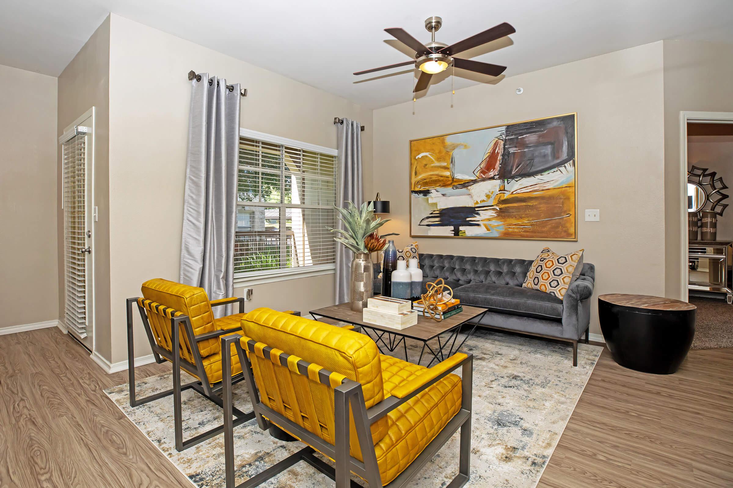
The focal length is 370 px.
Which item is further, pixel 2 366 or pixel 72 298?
pixel 72 298

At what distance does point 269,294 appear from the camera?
13.9ft

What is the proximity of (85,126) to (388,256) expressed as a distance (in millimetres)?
2940

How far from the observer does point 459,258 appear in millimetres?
4609

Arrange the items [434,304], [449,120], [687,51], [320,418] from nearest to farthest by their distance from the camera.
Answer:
[320,418] < [434,304] < [687,51] < [449,120]

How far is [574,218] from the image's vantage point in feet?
13.0

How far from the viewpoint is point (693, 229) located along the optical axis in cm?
624

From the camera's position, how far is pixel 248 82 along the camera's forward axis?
13.0ft

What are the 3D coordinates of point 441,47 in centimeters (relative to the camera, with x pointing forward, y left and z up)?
(276, -55, 145)

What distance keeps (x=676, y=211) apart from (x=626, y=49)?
5.38 ft

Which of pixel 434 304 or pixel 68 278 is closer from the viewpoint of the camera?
pixel 434 304

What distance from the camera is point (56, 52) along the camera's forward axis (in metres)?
3.62

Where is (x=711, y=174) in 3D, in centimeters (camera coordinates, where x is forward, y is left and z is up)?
(612, -565, 115)

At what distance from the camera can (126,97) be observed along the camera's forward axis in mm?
3055

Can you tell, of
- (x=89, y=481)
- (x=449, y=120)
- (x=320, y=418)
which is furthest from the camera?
(x=449, y=120)

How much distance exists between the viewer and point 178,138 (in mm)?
3396

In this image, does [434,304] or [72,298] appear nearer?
[434,304]

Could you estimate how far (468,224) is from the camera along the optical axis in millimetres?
4672

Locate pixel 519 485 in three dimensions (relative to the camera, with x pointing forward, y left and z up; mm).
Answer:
(1705, -699, -1101)

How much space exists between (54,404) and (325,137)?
374 centimetres

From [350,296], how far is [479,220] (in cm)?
215

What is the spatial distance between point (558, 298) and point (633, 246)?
1.03m

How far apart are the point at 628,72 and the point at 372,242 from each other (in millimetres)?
3128
